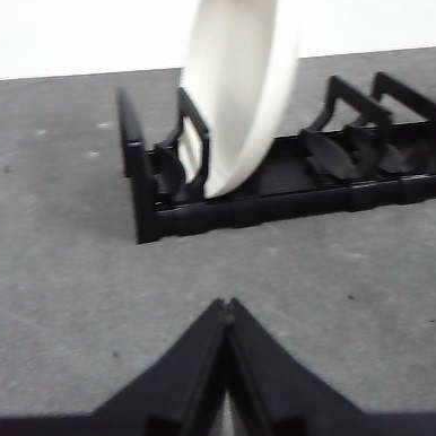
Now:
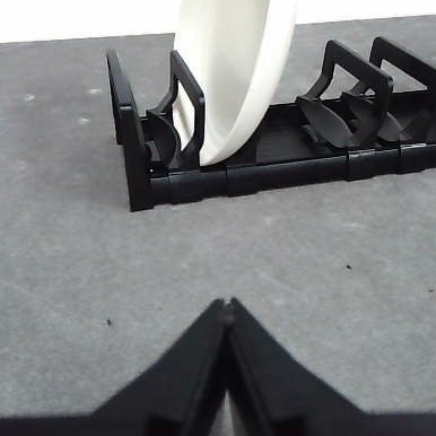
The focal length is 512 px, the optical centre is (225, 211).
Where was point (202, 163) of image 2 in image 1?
[208, 195]
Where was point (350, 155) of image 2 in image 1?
[352, 186]
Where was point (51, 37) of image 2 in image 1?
[62, 74]
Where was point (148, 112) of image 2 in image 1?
[155, 146]
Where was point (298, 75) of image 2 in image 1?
[302, 107]
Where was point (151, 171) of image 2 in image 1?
[158, 203]
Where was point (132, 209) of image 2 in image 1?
[139, 241]
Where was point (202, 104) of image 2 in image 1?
[208, 139]
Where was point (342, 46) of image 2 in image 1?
[344, 82]
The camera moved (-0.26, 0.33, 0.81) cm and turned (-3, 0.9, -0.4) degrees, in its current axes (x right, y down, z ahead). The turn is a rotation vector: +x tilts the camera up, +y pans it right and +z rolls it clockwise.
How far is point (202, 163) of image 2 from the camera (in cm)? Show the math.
Match in image 1: (208, 195)
Lens distortion: small
Without the rotation = (208, 195) rotated by (3, -0.9, 0.4) degrees = (200, 168)
Disparity in y = 168 - 163 = 5 px, too small to triangulate
Estimated depth: about 35.8 cm
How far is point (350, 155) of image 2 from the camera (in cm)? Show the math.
Match in image 1: (352, 186)
Lens distortion: small
Without the rotation = (352, 186) rotated by (3, -0.9, 0.4) degrees = (344, 160)
Disparity in x = 344 - 350 = -6 px, too small to triangulate
Estimated depth: about 39.2 cm
